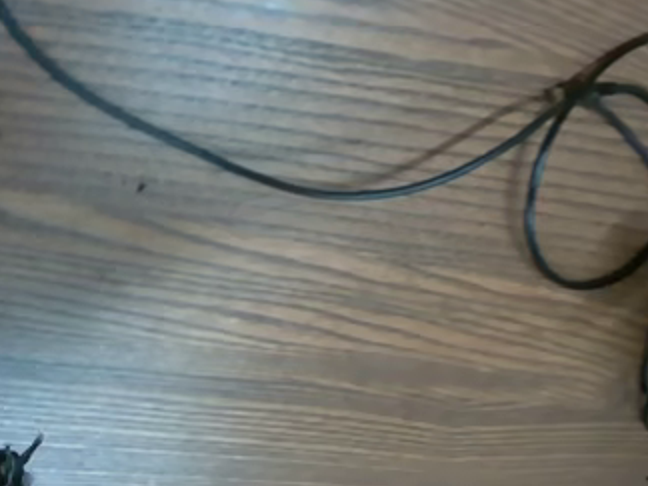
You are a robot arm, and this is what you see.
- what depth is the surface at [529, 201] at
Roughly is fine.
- 35 cm.
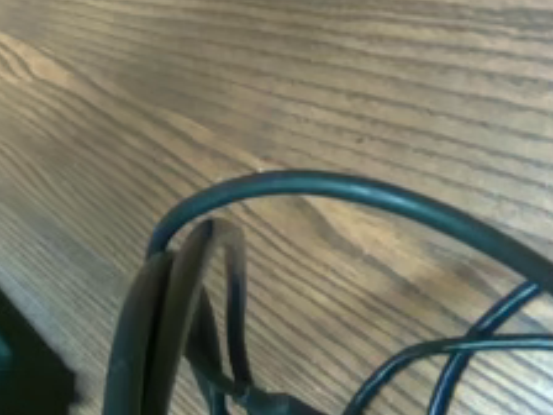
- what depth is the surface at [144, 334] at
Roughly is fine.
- 9 cm.
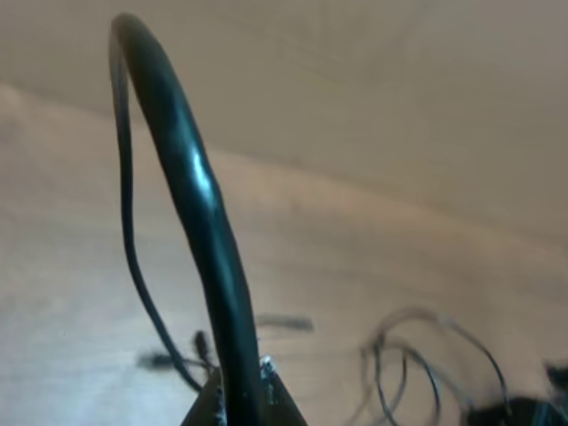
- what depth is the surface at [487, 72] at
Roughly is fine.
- 58 cm.
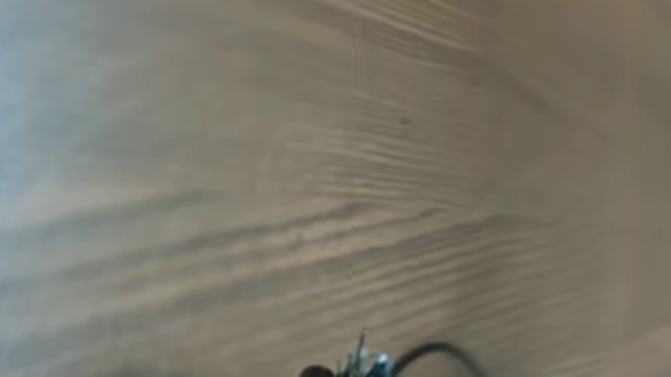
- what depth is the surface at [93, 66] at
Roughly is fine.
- 23 cm.
